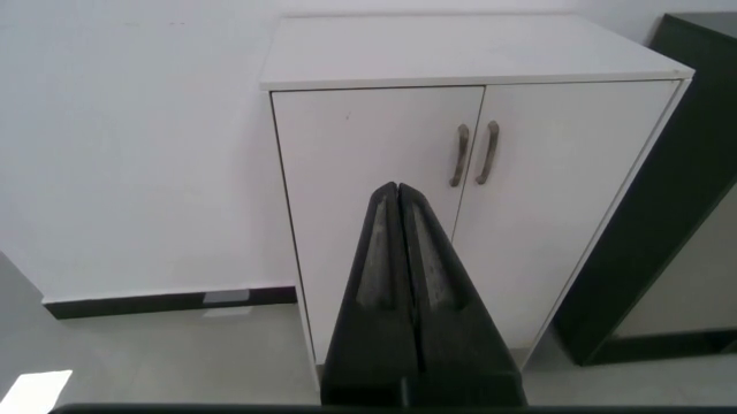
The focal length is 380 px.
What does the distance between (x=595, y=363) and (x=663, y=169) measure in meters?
0.484

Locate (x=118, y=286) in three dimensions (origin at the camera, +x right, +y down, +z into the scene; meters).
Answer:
(-0.574, 0.171, 0.852)

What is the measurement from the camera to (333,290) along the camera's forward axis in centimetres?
55.9

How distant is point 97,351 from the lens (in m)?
0.821

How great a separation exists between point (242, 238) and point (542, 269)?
57.7cm

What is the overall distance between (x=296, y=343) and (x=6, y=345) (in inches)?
24.75

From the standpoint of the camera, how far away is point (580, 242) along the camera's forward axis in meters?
0.555

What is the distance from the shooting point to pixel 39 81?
20.94 inches

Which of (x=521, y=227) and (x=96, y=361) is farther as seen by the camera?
(x=96, y=361)

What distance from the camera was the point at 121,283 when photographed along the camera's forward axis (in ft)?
2.782

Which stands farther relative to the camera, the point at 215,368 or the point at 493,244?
the point at 215,368

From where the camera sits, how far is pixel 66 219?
0.706 m

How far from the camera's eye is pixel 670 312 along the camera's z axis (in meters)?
0.718

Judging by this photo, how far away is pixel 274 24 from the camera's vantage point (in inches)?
20.47

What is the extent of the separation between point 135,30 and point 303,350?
67.7cm

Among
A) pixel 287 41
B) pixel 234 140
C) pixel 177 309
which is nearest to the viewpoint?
pixel 287 41

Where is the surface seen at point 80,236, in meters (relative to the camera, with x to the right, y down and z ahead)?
(-0.574, 0.048, 0.739)

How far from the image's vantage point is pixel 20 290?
2.968 ft

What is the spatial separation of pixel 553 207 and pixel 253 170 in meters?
0.488

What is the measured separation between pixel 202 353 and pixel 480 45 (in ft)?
2.674

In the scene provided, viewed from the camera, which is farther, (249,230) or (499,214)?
(249,230)

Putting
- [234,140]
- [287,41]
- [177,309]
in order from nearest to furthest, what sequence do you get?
[287,41], [234,140], [177,309]

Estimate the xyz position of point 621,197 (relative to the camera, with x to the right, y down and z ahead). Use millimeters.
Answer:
(336, -20, 496)
